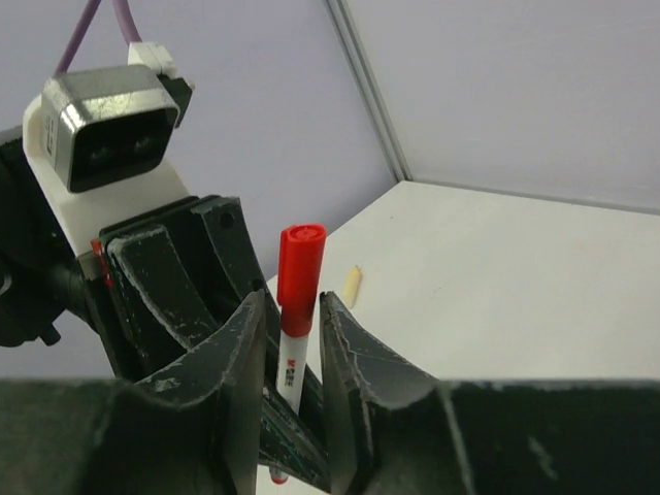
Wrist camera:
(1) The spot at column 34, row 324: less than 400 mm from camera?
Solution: yes
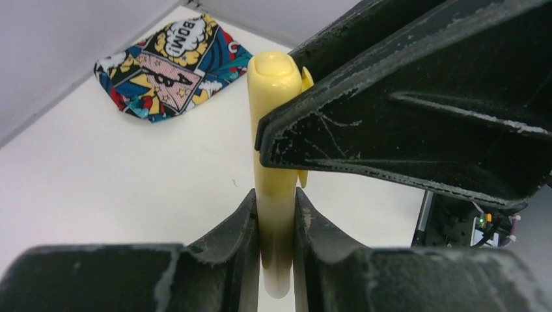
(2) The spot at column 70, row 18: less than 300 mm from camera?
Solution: no
